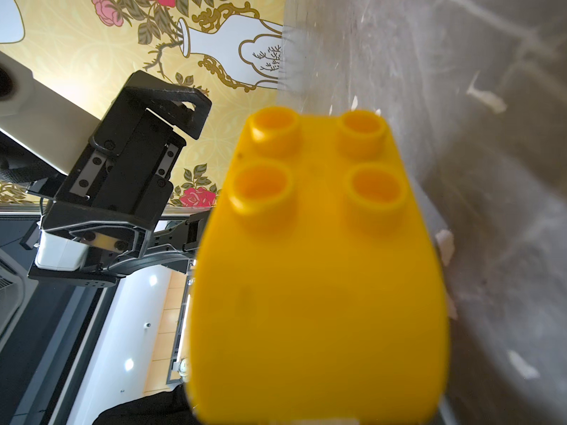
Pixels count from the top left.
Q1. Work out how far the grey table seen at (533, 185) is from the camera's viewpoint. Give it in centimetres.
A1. 3.6 centimetres from the camera.

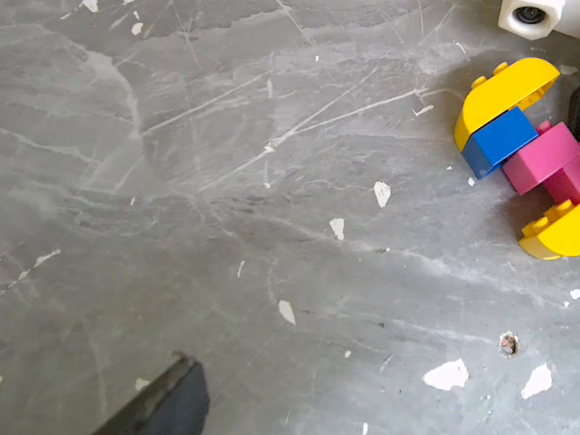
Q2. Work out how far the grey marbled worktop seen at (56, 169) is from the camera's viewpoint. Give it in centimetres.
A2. 22.8 centimetres from the camera.

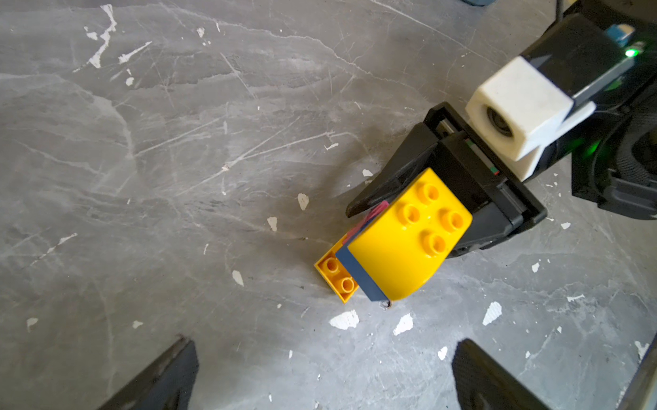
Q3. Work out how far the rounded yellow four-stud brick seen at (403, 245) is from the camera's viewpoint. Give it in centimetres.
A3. 12.5 centimetres from the camera.

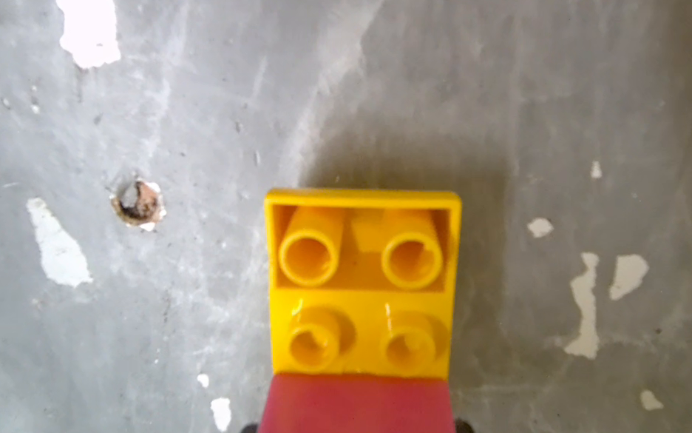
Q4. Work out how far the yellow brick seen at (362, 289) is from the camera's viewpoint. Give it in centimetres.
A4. 8.5 centimetres from the camera.

